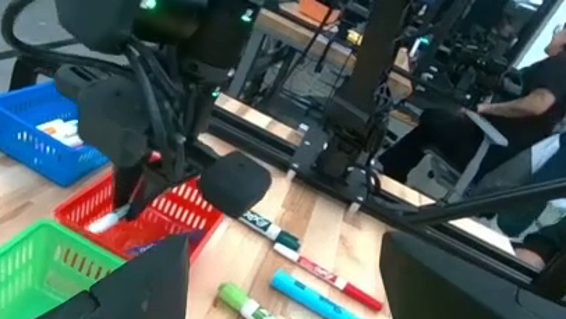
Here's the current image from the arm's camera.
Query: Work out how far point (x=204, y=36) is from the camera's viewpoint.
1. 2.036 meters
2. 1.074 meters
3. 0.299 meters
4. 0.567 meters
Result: 3
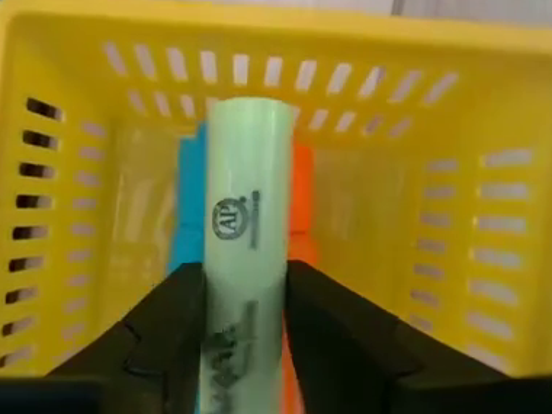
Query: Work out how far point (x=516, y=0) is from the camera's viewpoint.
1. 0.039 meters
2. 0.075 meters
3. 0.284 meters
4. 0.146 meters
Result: 4
